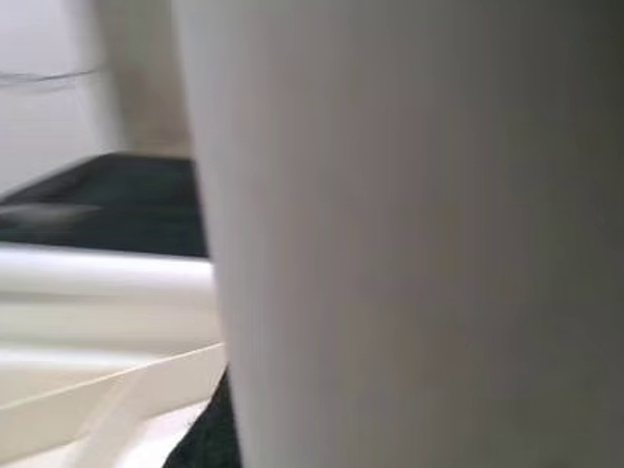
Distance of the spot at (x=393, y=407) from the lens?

5.0 cm

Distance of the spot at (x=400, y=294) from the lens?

4.6 cm

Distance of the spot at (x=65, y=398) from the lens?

32.1 cm

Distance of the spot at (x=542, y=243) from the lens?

4.2 cm

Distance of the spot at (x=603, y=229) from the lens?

4.1 cm

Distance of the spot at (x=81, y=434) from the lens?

30.8 cm

